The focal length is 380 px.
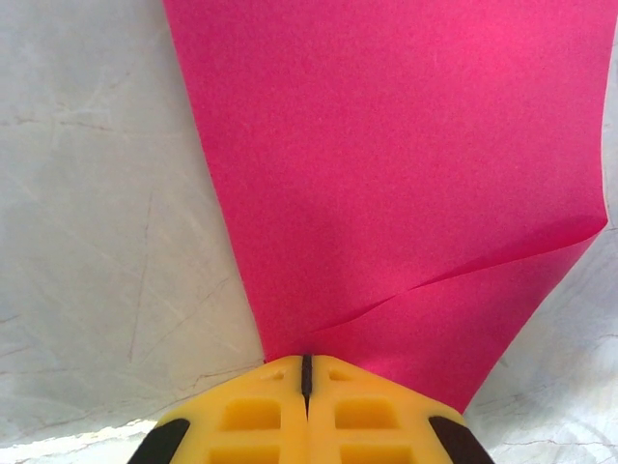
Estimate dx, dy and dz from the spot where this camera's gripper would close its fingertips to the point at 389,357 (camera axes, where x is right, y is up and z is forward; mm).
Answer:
(22, 3, 7)

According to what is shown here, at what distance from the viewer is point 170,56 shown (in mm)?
59

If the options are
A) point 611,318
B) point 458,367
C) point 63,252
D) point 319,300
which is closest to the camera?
point 63,252

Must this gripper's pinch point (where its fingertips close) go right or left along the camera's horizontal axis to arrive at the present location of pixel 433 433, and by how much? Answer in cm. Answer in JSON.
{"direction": "right", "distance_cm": 2.0}

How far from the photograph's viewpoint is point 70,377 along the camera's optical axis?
7.3 centimetres

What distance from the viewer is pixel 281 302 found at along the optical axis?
0.082 m

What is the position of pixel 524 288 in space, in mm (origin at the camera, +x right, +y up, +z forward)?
(62, -15, 105)

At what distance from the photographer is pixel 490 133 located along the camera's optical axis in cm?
8.4

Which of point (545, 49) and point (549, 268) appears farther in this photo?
point (549, 268)

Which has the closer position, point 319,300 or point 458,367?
point 319,300

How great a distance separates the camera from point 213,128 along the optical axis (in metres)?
0.064

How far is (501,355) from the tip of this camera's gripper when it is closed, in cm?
6.7

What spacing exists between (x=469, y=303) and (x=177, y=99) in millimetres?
86

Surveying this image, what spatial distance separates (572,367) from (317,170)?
12.9 cm

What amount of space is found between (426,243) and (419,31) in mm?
45

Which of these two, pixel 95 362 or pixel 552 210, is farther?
pixel 552 210

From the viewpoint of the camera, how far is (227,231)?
2.86 inches

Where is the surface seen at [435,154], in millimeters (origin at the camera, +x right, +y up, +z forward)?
(28, 17, 81)

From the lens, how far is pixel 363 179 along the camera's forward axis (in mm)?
77

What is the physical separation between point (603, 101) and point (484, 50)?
0.132 ft

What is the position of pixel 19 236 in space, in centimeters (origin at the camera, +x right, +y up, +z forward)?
(-4.6, 0.0, 6.1)

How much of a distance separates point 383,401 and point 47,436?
6.8 cm

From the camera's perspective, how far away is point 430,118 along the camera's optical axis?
0.254 ft

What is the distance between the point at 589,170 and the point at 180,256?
10.4 cm

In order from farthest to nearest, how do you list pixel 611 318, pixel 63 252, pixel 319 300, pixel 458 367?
pixel 611 318
pixel 458 367
pixel 319 300
pixel 63 252

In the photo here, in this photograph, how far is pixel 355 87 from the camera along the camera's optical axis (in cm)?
6.9

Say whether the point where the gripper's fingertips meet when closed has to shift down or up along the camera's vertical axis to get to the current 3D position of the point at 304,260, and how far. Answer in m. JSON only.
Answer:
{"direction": "up", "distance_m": 0.029}
